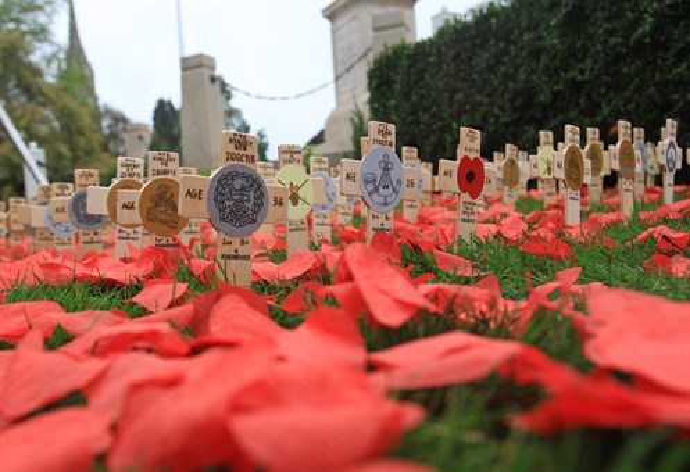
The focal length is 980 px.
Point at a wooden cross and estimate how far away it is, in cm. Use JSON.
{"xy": [233, 204], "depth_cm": 60.1}
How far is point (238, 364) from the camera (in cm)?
36.8
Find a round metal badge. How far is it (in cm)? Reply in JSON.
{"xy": [236, 200], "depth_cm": 60.2}
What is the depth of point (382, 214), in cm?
70.9
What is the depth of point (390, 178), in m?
0.70
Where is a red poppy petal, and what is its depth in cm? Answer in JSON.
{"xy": [442, 360], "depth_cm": 37.4}
